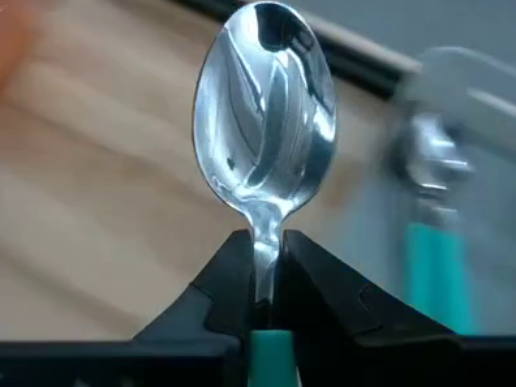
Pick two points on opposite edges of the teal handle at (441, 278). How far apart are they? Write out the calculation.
Real span: about 3.3 cm
Edges: (409, 283), (466, 275)
Apparent span = sqrt((466 - 409)^2 + (283 - 275)^2) = 58 px
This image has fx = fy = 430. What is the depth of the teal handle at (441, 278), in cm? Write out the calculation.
Depth = focal length * real span / apparent span = 430 * 3.3 / 58 = 24.5 cm
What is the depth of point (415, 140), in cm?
27.8
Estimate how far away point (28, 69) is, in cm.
33.3
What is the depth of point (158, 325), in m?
0.061
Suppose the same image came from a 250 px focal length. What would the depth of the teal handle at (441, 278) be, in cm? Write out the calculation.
Depth = focal length * real span / apparent span = 250 * 3.3 / 58 = 14.2 cm
